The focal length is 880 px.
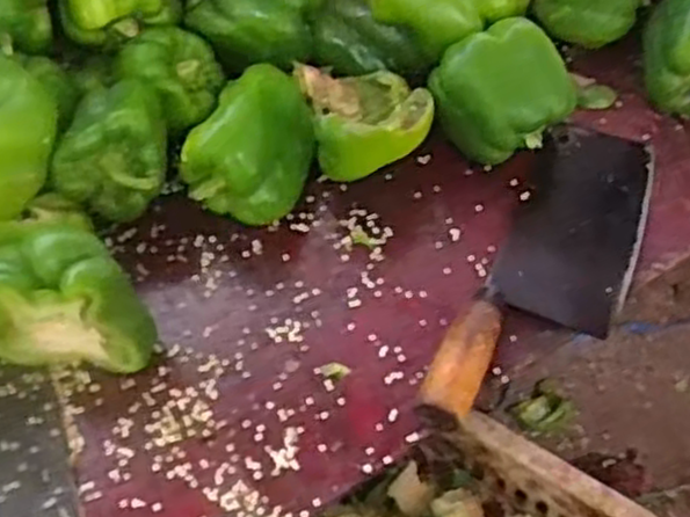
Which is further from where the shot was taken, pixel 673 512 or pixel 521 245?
pixel 673 512

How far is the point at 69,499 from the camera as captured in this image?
53.2 cm

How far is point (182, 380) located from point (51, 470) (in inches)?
3.71

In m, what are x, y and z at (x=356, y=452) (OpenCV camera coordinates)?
(0.007, 0.119, 0.539)

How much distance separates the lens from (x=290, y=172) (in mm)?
638

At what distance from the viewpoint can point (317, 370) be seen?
0.572 meters

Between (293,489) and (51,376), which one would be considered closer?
(293,489)

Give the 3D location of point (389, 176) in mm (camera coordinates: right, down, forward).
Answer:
(34, -62, 665)

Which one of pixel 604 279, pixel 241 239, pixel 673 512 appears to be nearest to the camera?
pixel 604 279

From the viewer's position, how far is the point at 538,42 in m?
0.601

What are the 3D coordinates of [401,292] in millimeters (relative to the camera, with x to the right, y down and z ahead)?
(39, 24, 603)

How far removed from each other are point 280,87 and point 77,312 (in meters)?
0.215

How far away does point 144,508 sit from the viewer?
0.528 m

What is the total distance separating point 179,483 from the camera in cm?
53.6

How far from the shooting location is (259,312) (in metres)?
0.605

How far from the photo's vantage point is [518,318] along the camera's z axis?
22.61 inches

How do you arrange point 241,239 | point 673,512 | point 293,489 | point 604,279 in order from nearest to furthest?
1. point 293,489
2. point 604,279
3. point 241,239
4. point 673,512

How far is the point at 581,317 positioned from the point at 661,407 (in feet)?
1.232

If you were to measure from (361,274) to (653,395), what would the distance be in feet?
1.411

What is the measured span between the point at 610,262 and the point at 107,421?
1.145 ft

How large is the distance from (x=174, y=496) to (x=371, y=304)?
177 millimetres

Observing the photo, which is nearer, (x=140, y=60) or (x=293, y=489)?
(x=293, y=489)

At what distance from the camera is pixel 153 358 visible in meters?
0.588
